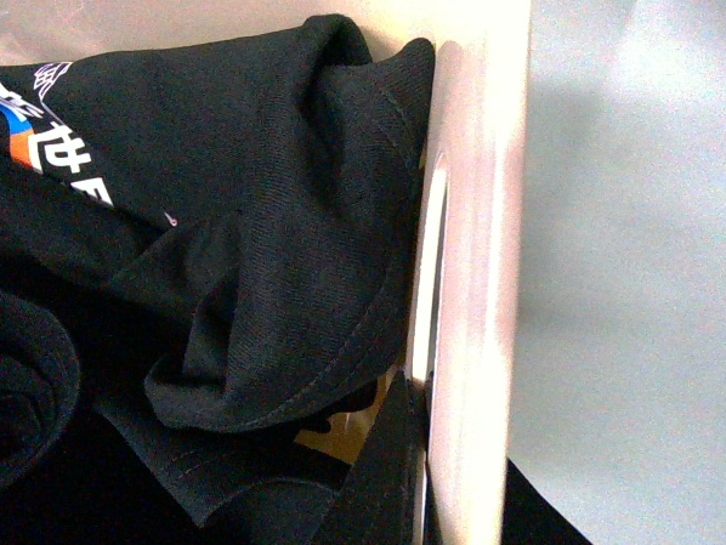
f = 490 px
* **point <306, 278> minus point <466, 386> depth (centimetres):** 3.4
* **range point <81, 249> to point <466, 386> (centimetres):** 20.3
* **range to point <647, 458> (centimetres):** 33.0
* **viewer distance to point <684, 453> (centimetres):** 33.0
